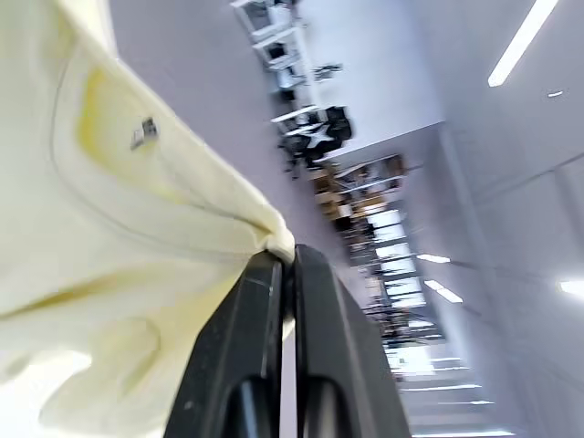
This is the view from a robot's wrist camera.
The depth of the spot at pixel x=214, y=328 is 0.062 m.
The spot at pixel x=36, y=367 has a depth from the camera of 0.148 m.
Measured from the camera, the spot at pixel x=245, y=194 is 0.089 m away.
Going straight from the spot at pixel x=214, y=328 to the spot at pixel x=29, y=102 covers 0.162 m.
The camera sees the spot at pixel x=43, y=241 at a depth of 0.141 m.
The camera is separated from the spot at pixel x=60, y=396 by 0.151 m.
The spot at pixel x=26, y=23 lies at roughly 0.135 m from the camera.
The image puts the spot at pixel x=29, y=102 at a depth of 0.137 m.
